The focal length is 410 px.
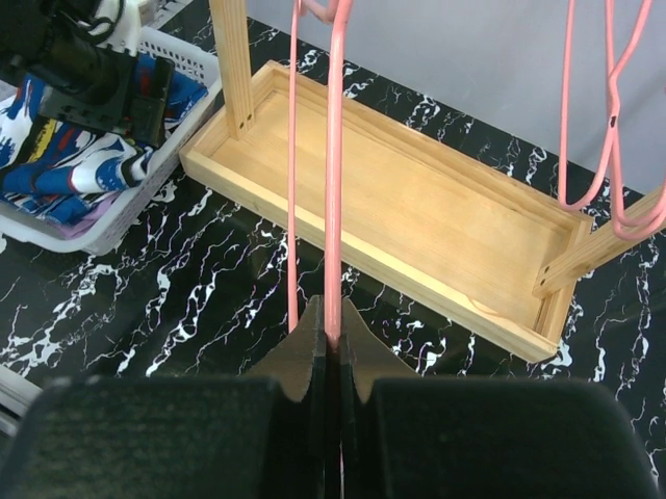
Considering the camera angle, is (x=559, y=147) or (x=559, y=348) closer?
(x=559, y=348)

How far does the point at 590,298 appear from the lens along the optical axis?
600mm

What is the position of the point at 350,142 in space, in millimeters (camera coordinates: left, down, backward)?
(-21, -183, -671)

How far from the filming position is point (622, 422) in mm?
32

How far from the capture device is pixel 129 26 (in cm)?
44.3

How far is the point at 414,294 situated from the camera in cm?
55.6

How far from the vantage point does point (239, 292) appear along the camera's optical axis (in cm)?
54.4

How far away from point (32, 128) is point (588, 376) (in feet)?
2.60

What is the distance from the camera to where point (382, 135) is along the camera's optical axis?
665 mm

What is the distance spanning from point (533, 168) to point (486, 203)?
0.436 ft

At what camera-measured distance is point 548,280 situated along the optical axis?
1.823ft

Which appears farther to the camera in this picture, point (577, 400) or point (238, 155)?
point (238, 155)

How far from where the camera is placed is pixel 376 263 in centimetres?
53.9

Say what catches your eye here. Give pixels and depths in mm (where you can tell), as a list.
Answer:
- blue trousers (62,156): 509 mm
- bare pink hanger (335,187)

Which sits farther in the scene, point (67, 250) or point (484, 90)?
point (484, 90)

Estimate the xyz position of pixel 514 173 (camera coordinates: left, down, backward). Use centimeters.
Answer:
(-30.3, -13.8, -69.2)

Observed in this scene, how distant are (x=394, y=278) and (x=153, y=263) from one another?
1.069 feet

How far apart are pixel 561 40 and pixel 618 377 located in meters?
0.48
